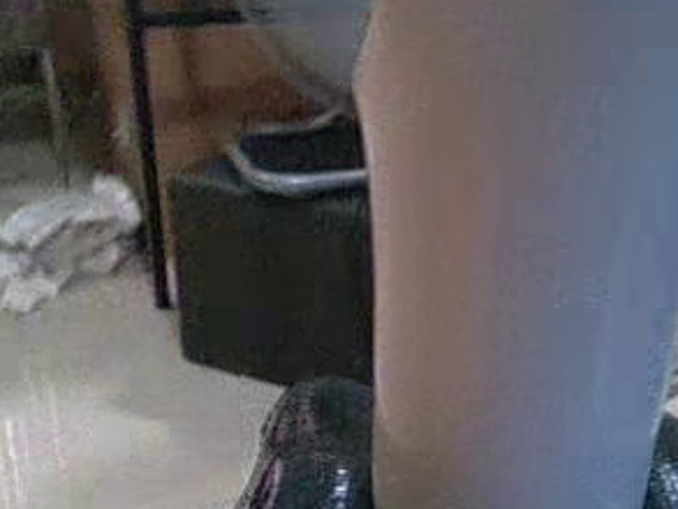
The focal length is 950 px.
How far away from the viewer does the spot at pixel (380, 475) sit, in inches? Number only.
2.6
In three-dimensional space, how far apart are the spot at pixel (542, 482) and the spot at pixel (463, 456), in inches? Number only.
0.2
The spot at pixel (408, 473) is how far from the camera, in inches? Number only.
2.5
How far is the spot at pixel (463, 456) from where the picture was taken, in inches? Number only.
2.4
